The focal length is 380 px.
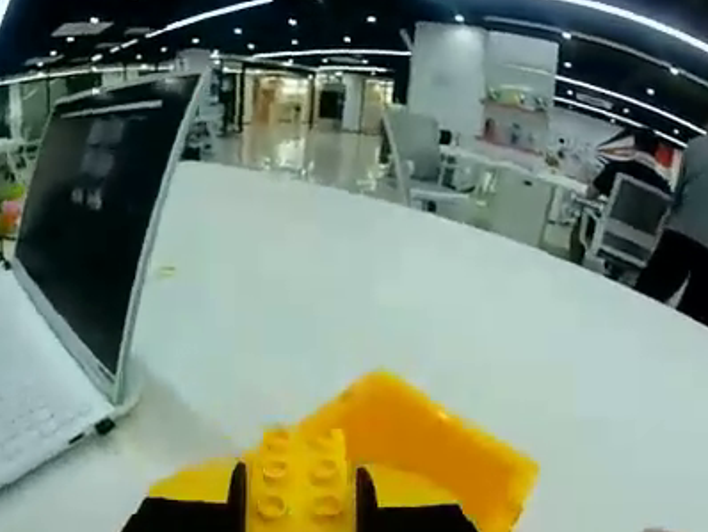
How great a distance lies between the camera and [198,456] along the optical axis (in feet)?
0.705

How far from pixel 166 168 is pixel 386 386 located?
187mm

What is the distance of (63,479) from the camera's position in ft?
0.527

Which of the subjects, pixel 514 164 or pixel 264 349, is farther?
pixel 514 164

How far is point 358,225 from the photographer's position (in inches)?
27.92

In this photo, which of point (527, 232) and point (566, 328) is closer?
point (566, 328)

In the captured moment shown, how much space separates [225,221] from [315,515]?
0.618m

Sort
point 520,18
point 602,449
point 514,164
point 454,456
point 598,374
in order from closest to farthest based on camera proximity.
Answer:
point 454,456 < point 602,449 < point 598,374 < point 514,164 < point 520,18

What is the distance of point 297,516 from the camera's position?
83 mm

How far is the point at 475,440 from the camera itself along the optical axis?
0.568ft

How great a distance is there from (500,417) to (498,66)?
3.857 m

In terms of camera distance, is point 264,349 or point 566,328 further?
point 566,328

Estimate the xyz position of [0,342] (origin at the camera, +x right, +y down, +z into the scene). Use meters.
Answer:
(-0.338, 0.070, 0.237)

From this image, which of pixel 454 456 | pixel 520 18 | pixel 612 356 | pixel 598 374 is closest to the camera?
pixel 454 456

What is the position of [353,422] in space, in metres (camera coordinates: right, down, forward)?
(0.001, 0.081, 0.185)

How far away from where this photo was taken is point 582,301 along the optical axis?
537 millimetres

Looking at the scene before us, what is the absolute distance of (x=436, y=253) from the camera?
2.041 ft

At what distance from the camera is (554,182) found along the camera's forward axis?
8.471 feet

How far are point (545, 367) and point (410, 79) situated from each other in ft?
17.076

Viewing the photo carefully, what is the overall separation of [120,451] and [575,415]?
39.1cm

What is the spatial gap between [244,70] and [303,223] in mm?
5059

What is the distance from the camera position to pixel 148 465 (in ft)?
0.644

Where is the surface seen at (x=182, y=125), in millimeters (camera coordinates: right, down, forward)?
(-105, -91, 207)
